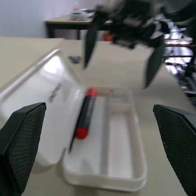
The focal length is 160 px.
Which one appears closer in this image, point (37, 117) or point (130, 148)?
point (37, 117)

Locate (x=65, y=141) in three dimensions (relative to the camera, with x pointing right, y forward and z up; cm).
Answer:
(-4.4, 21.5, -5.8)

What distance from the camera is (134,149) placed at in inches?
8.55

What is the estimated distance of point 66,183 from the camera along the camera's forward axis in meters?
0.175

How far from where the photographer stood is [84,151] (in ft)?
0.684

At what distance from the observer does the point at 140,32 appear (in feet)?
0.738

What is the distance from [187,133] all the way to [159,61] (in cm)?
16.3

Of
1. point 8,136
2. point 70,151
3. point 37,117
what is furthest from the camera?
point 70,151

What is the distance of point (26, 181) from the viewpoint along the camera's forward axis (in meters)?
0.069

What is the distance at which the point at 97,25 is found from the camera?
0.225m

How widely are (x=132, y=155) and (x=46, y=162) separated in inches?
4.18

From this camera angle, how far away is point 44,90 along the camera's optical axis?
207 mm

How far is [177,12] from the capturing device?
0.314 metres

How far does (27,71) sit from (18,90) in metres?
0.029

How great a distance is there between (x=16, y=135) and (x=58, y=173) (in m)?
0.143

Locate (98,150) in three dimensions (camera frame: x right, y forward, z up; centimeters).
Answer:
(0.1, 21.2, -6.9)

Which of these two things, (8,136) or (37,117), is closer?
(8,136)
